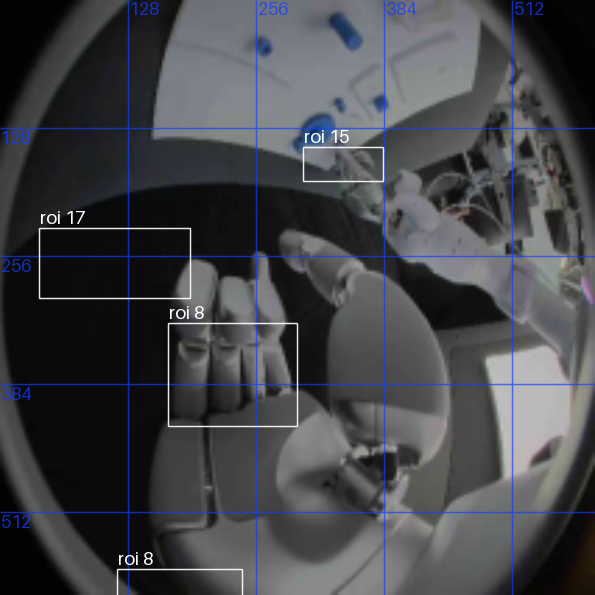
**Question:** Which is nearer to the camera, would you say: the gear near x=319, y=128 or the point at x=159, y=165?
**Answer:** point at x=159, y=165

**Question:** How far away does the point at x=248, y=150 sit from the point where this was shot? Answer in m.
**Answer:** 0.242

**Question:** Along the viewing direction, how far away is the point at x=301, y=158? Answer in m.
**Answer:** 0.313

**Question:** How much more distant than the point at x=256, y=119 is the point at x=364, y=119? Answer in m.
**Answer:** 0.046

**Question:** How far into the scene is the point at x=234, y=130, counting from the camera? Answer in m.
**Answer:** 0.187

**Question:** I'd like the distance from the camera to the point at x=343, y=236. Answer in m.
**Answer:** 1.331

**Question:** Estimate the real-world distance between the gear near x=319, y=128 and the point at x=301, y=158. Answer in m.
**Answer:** 0.099

